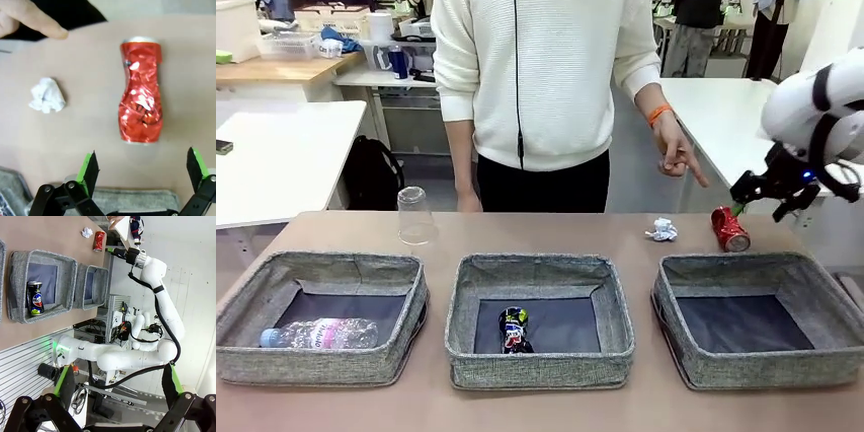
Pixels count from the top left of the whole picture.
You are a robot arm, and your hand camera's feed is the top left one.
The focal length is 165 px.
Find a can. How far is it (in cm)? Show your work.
Pixel: (141, 92)
Opposite edges: (140, 36), (140, 142)
Apparent size = 142 - 36 = 106 px
Physical size ~ 12.4 cm
Depth = focal length * physical size / apparent size = 165 * 12.4 / 106 = 19.3 cm
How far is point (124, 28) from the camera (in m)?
0.21
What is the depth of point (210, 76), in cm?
20.5
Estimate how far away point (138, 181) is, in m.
0.26
